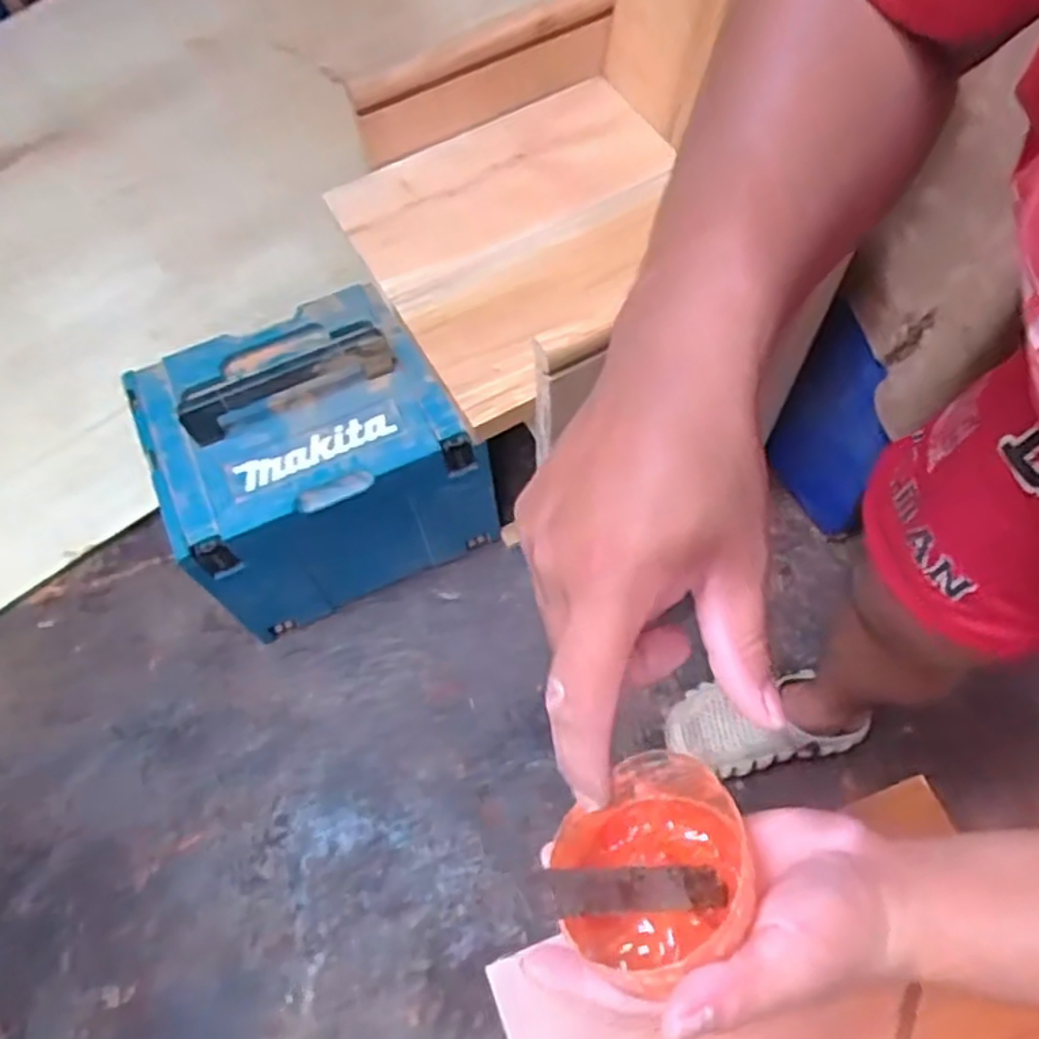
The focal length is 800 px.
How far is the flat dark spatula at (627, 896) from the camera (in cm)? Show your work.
Edge pixels: (528, 896), (726, 888)
Physical size ≈ 8.0 cm
Size in pixels = √((726 - 528)² + (896 - 888)²) = 198 px
Depth = focal length × physical size / size in pixels = 800 × 8.0 / 198 = 32.3 cm
